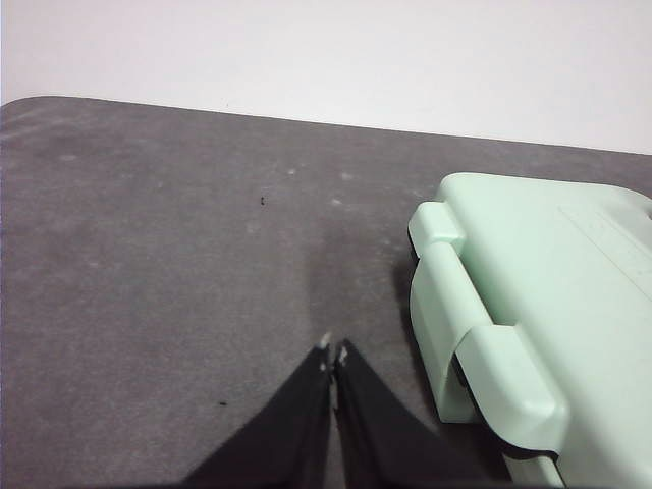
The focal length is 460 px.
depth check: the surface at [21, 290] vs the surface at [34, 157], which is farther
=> surface at [34, 157]
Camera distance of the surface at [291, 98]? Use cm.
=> 68.3
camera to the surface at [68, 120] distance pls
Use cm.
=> 57.9
